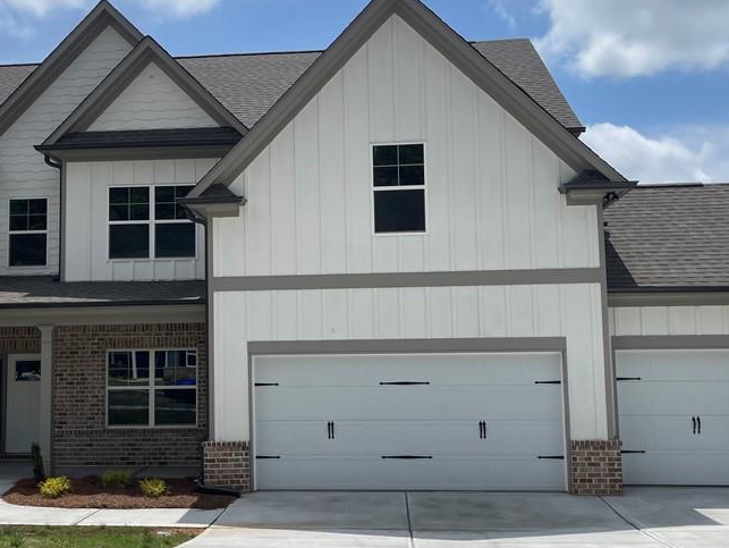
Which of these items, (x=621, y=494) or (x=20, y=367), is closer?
(x=621, y=494)

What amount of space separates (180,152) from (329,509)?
800 centimetres

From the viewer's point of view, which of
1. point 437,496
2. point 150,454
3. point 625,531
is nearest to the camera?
point 625,531

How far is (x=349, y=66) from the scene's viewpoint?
14252 mm

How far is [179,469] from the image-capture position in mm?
15860

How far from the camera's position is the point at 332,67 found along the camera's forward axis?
1419cm

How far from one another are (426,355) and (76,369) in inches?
289

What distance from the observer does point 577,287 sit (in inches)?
546

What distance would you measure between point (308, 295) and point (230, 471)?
10.4 ft

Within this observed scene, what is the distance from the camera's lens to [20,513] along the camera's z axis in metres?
12.1

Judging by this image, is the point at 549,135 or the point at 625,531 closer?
the point at 625,531

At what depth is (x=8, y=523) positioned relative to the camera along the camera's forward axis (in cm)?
1131

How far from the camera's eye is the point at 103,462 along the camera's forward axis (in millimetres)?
16304

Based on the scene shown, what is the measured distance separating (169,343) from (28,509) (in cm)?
489

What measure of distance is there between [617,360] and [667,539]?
415 centimetres

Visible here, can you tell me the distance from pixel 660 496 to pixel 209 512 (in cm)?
699

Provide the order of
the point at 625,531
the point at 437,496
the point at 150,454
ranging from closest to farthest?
the point at 625,531, the point at 437,496, the point at 150,454

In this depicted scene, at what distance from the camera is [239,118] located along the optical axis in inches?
672

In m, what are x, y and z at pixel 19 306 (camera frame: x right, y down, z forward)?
(-6.21, 0.59, 14.68)

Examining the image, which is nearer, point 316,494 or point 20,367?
point 316,494

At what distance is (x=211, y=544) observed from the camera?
33.1ft

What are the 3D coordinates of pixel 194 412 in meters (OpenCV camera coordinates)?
(-3.38, 2.75, 16.49)

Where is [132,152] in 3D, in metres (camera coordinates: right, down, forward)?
(-4.68, -2.45, 16.66)
